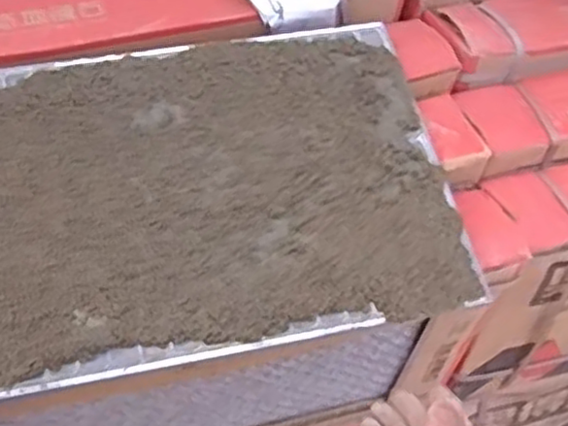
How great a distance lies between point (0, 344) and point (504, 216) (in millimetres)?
486

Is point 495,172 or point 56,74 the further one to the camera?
point 495,172

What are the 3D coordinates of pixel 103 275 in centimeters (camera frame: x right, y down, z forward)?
(-14.8, 5.1, 54.7)

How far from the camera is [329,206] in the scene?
2.062 feet

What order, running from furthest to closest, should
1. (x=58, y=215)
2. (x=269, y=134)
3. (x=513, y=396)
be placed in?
(x=513, y=396), (x=269, y=134), (x=58, y=215)

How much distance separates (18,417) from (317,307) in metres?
0.283

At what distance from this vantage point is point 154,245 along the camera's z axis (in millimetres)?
569

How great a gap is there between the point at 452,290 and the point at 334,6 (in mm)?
312

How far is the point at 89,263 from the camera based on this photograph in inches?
21.54

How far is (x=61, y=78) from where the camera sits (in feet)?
1.975

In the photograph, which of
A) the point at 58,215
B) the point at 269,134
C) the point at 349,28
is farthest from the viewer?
the point at 349,28

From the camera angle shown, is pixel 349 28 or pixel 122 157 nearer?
pixel 122 157

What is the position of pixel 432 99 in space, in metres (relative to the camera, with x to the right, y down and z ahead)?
(0.148, -0.118, 0.753)

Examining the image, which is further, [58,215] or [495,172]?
[495,172]

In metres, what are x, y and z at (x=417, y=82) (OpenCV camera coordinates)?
(0.131, -0.134, 0.743)

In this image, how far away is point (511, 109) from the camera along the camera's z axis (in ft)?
2.519

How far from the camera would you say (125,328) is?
0.537 m

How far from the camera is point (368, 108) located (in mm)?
677

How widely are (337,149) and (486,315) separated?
26.0 cm

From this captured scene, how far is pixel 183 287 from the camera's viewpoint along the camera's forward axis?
562 mm

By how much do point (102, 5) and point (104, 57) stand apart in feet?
0.289

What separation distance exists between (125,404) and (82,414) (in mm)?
42

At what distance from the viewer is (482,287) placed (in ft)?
2.099
